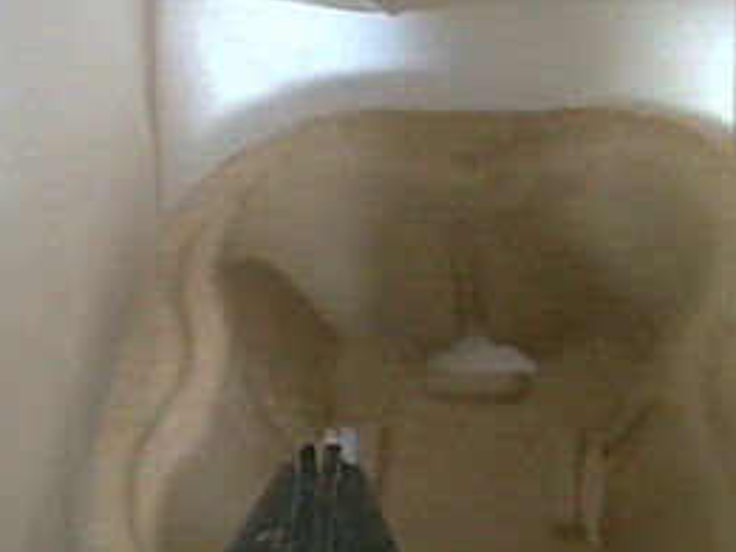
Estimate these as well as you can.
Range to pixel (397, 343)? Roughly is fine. 202 mm.
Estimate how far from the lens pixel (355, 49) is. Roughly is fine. 220 mm.
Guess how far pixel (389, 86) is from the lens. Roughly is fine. 219 mm.
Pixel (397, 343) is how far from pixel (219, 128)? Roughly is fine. 59 mm.
